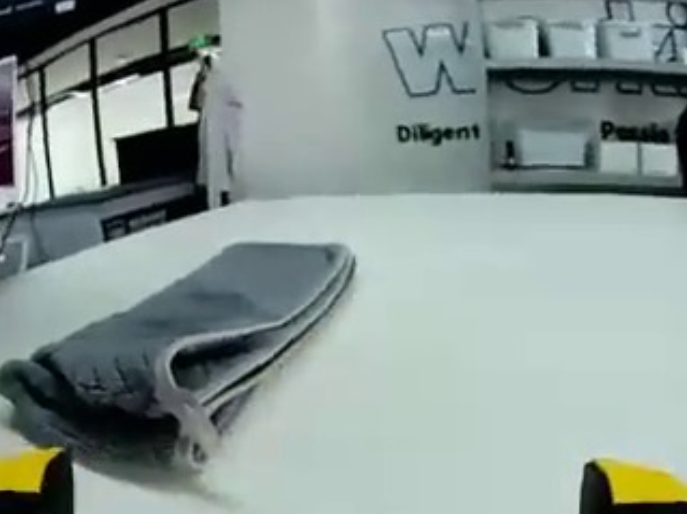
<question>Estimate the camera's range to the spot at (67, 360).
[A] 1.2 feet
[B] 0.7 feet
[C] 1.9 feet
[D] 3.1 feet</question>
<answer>[B]</answer>
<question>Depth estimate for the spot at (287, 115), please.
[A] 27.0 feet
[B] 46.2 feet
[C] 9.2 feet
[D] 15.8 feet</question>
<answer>[C]</answer>
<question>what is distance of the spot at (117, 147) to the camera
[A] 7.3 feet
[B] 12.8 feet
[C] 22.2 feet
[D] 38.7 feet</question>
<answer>[B]</answer>
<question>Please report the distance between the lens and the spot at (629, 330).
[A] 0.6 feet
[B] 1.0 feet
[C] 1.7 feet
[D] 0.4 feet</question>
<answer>[B]</answer>
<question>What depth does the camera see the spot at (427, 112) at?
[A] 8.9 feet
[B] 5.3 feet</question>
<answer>[A]</answer>
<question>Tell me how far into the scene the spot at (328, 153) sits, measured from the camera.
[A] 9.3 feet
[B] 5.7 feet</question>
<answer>[A]</answer>
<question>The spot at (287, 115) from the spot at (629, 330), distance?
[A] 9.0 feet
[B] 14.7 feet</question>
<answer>[A]</answer>
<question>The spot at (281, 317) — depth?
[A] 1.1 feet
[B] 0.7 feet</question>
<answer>[A]</answer>
